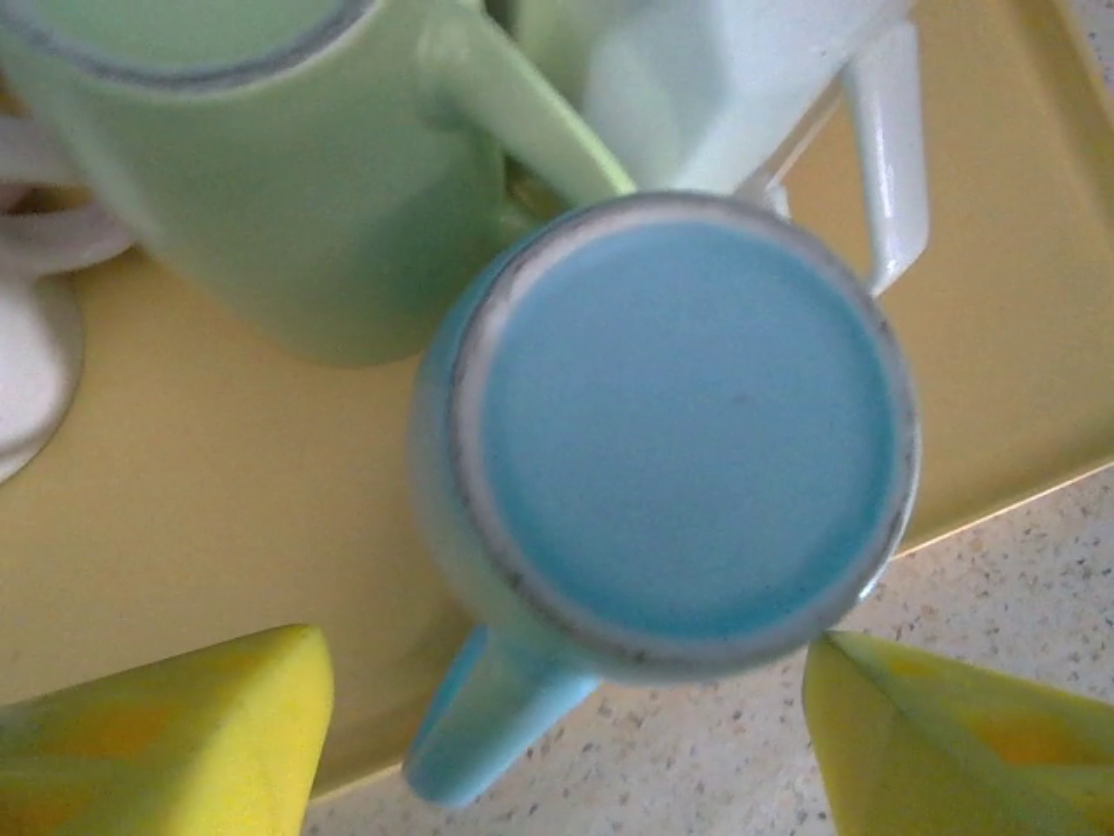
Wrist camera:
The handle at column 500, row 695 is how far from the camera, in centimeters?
Estimated at 9.0 cm.
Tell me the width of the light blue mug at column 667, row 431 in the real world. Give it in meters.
I'd say 0.062 m.
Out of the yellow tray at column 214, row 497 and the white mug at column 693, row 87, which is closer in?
the white mug
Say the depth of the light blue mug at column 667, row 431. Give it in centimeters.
The camera is 7.9 cm from the light blue mug at column 667, row 431.
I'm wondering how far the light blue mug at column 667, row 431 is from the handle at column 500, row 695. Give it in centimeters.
They're about 4.2 cm apart.
